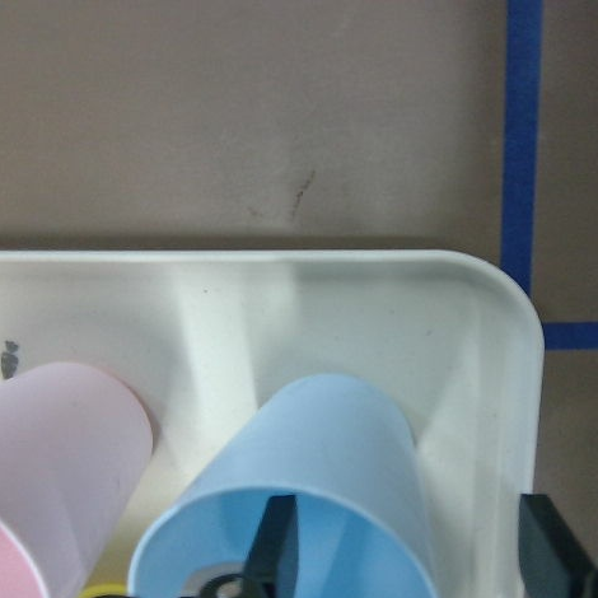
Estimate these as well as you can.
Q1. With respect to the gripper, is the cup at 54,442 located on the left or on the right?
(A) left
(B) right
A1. A

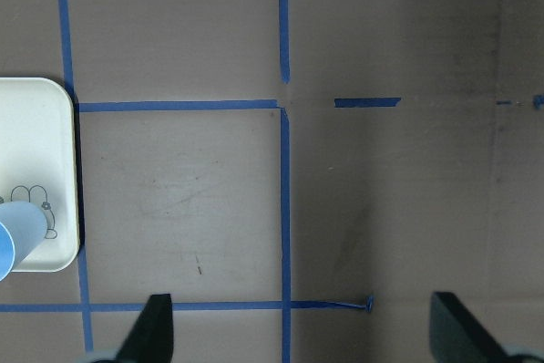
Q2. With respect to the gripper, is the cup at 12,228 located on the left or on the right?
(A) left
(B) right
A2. A

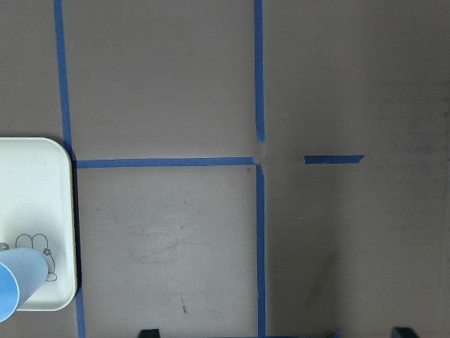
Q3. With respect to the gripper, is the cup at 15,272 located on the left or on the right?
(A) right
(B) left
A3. B

